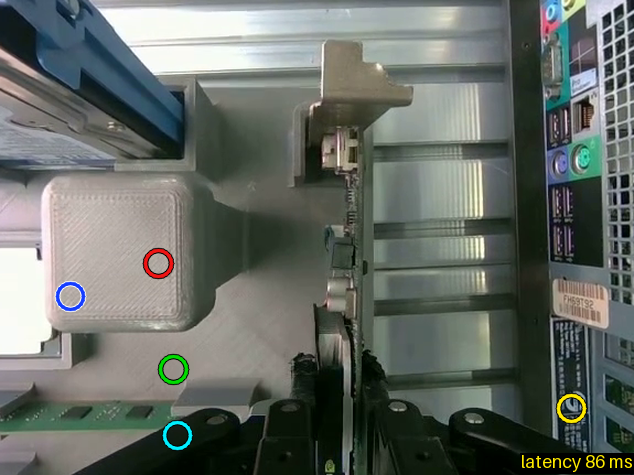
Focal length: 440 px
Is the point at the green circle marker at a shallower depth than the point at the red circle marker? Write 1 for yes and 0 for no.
0
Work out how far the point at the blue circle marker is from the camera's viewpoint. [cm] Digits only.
7.6
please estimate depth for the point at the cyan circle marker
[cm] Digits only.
9.2
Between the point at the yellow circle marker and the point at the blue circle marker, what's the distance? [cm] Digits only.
22.9
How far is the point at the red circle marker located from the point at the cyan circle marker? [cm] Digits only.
4.1
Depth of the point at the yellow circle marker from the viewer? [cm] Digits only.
21.1
